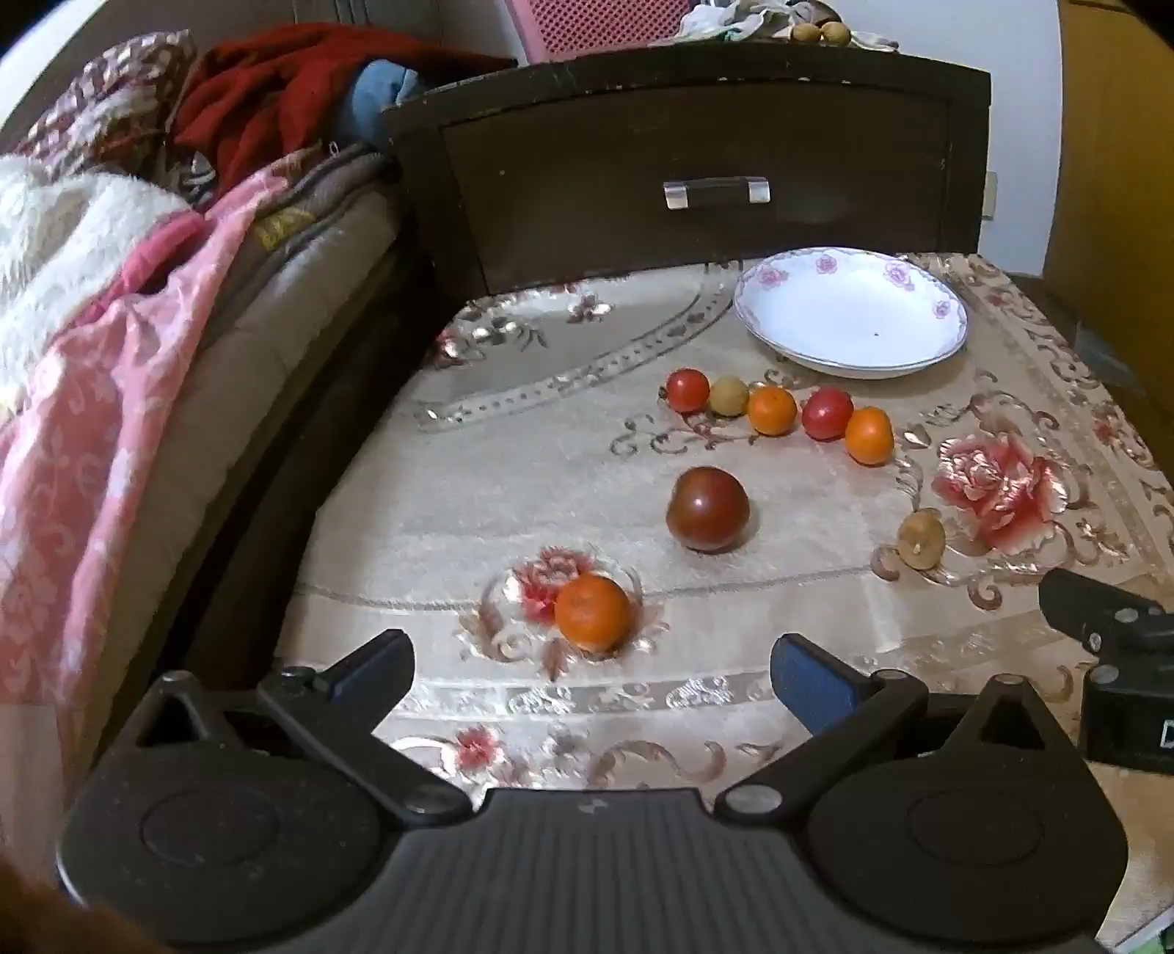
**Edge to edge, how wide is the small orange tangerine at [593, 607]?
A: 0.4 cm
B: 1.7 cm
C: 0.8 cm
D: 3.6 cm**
D: 3.6 cm

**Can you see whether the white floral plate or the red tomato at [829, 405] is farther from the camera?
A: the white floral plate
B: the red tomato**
A: the white floral plate

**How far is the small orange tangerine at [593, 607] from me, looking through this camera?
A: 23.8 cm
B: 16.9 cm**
A: 23.8 cm

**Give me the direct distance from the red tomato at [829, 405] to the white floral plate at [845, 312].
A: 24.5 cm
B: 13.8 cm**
B: 13.8 cm

